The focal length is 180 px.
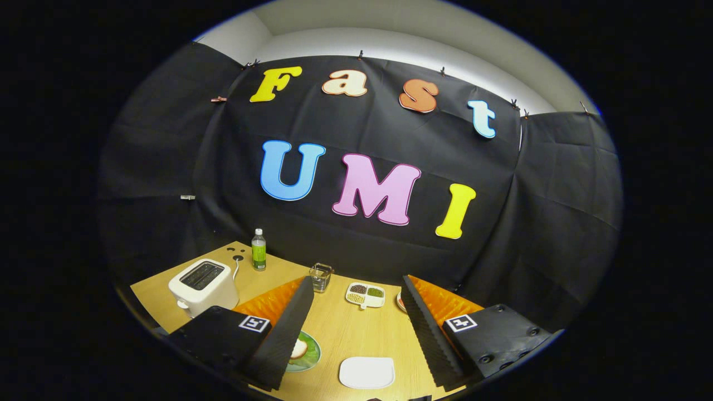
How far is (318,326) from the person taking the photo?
438mm

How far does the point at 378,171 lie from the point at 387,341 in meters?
0.76

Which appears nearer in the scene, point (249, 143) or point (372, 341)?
point (372, 341)

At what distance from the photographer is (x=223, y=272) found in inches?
14.20

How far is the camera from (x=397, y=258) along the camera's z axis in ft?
2.73

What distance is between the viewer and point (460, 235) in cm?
82.4

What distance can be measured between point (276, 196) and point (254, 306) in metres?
0.82

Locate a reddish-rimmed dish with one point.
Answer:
(400,301)

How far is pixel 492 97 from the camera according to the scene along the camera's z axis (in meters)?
0.68

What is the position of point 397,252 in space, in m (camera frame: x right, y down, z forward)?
(0.170, 0.241, 0.829)

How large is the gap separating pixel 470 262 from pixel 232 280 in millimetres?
1085

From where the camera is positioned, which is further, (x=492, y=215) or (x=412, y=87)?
(x=492, y=215)

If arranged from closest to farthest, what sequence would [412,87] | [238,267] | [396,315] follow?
[396,315] → [238,267] → [412,87]

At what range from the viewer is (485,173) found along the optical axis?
30.23 inches

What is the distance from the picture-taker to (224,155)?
0.80 m

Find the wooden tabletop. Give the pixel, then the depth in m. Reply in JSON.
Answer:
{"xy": [345, 328], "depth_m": 0.448}

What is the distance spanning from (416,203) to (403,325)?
23.14 inches

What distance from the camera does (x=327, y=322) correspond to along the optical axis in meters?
0.46

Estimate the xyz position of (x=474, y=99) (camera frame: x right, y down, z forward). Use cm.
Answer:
(63.2, -69.2, 69.8)
